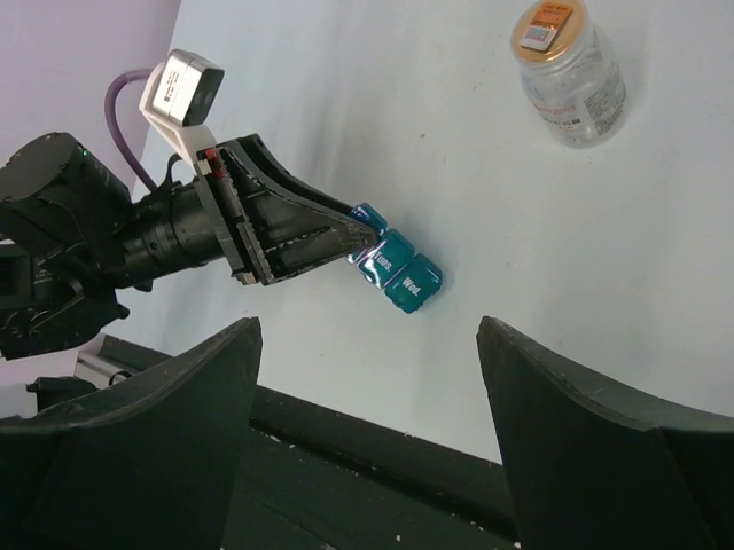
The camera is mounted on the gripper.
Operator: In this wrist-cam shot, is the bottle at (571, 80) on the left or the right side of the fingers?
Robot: right
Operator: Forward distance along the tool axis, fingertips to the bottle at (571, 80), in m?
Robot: 0.158 meters
